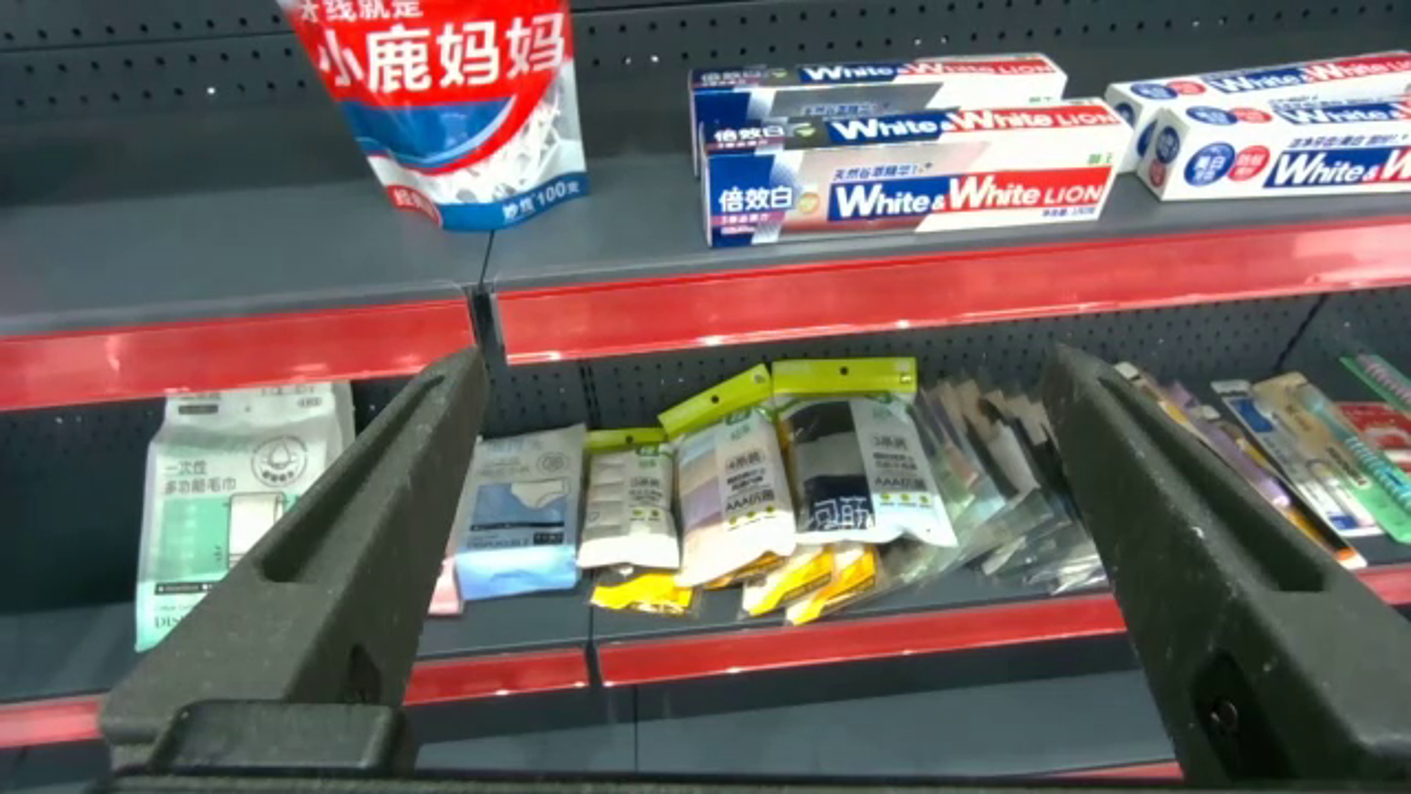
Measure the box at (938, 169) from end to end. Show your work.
Real size ≈ 22.0 cm
Endpoints: (704, 187), (1115, 156)
Apparent size = sqrt((1115 - 704)^2 + (187 - 156)^2) = 412 px
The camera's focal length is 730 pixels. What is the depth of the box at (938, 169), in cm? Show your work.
Distance = focal length * real size / apparent size = 730 * 22.0 / 412 = 39.0 cm
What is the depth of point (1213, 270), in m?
0.407
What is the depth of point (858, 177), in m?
0.378
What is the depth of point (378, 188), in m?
0.481
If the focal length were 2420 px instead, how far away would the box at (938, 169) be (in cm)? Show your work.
Distance = focal length * real size / apparent size = 2420 * 22.0 / 412 = 129.2 cm
